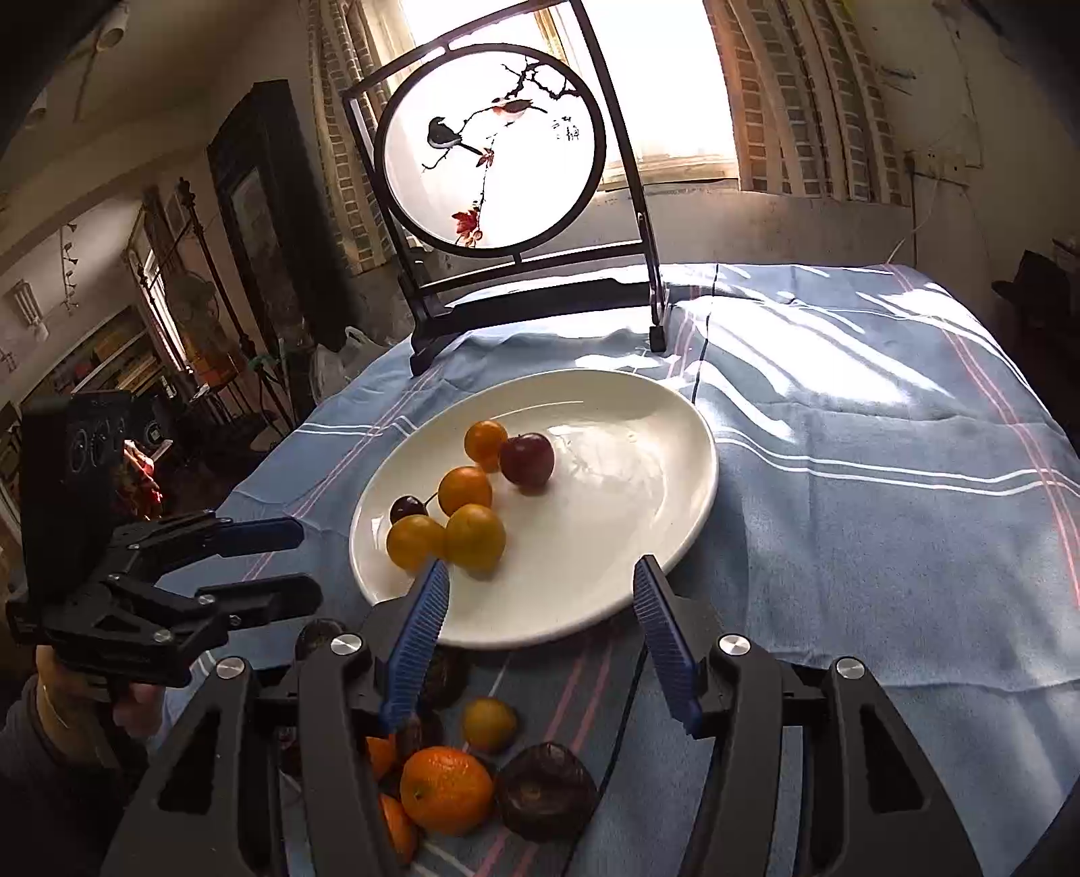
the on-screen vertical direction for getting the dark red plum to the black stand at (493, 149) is up
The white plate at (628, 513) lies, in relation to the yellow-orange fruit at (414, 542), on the right side of it in the image.
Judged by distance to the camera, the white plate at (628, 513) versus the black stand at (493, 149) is closer.
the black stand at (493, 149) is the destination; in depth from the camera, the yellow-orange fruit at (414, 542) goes farther
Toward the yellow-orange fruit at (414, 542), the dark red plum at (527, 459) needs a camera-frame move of 0.069 m left, 0.051 m down and 0.042 m back.
